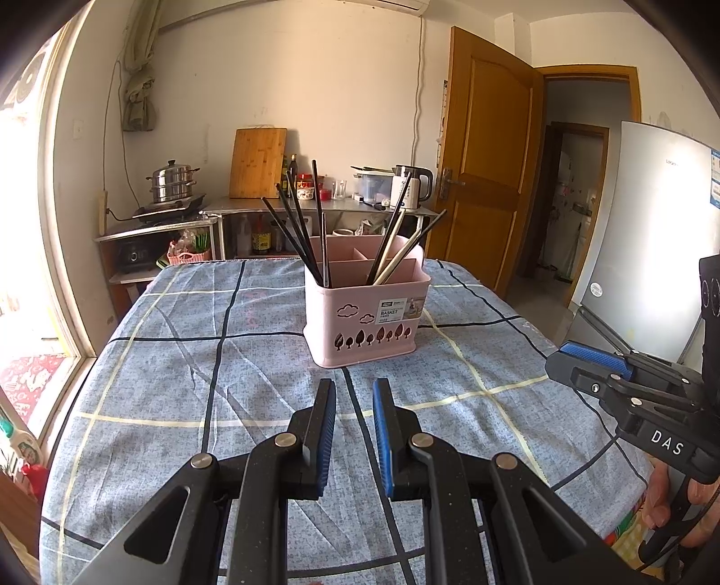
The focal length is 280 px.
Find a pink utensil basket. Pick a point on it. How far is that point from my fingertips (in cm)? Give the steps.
Where the fingertips would meet: pixel (356, 387), depth ≈ 13.1 cm
Pink utensil basket: pixel (348, 317), depth ≈ 32.3 cm
Ahead = object depth − fingertip depth = 32.3 − 13.1 = 19.2 cm
Right of the fingertips ≈ -0.9 cm
Down from the fingertips ≈ -3.2 cm
Straight-line distance = √(ahead² + right² + down²) = √(19.2² + (-0.9)² + (-3.2)²) = 19.5 cm
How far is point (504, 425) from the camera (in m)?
0.274
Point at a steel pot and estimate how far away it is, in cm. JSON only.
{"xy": [173, 181], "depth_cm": 105.9}
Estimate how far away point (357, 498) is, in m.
0.200
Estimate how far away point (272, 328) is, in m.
0.402
